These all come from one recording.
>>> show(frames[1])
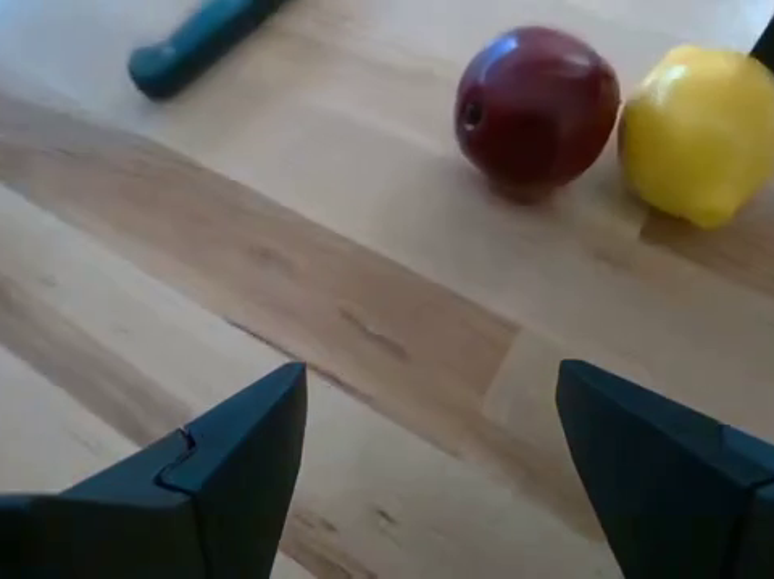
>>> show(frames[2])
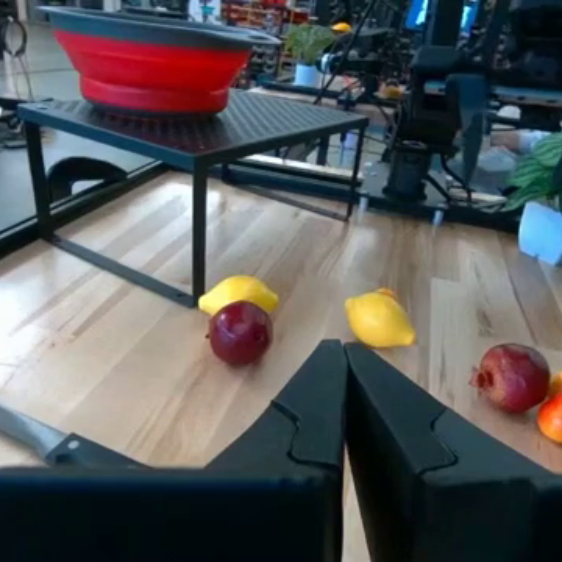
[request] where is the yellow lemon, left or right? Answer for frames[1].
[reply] right
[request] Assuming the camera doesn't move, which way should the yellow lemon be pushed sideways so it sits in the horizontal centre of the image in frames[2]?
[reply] left
